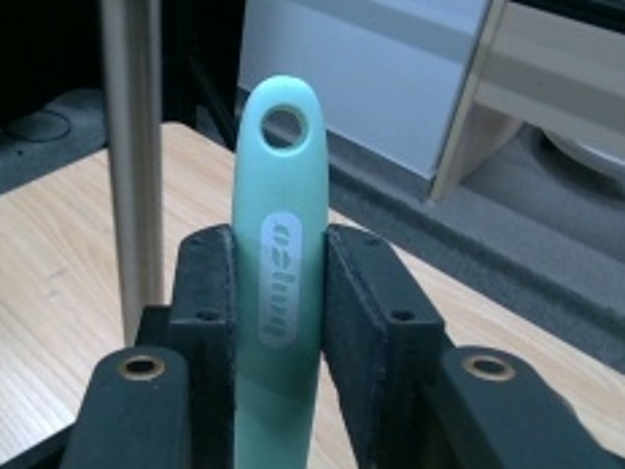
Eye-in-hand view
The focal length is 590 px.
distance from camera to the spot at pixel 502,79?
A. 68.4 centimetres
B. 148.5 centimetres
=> B
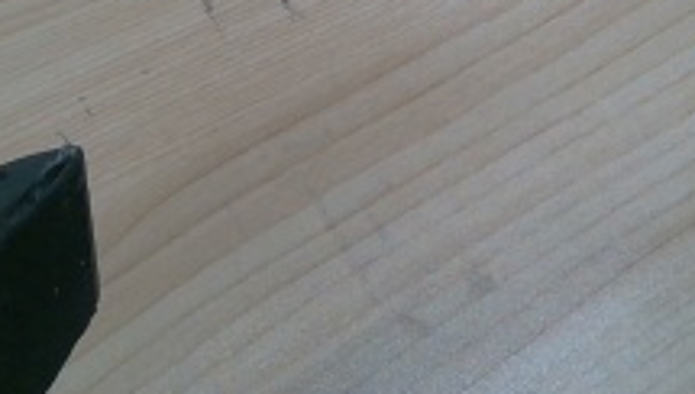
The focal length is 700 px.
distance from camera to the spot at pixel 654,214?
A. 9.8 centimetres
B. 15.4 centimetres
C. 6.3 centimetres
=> B
